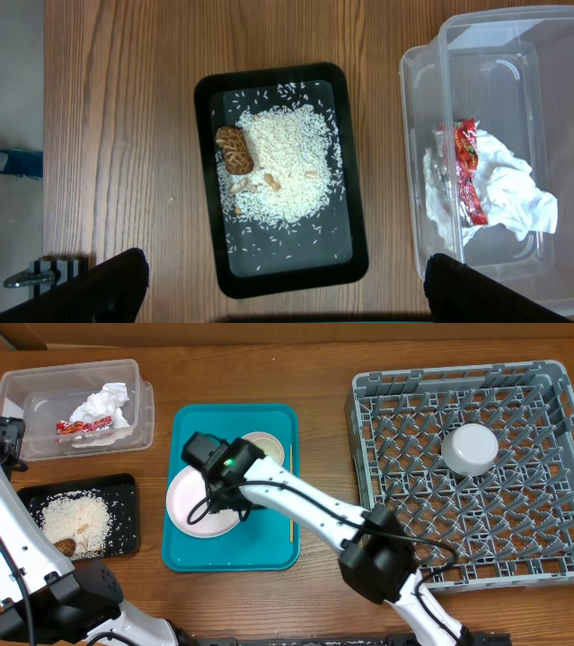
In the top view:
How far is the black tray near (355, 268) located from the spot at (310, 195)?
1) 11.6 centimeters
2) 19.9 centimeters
1
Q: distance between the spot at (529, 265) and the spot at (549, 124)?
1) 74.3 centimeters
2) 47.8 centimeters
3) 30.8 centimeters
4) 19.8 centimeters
4
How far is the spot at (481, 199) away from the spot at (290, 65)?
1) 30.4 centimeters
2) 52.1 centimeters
1
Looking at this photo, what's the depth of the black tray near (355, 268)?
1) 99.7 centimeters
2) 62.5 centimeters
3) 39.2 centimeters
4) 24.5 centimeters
3
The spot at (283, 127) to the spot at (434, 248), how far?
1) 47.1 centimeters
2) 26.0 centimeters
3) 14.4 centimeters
2
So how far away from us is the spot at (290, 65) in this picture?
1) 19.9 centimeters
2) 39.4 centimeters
2
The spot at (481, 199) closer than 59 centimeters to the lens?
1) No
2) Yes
2
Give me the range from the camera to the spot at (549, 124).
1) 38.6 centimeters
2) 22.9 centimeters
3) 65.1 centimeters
1
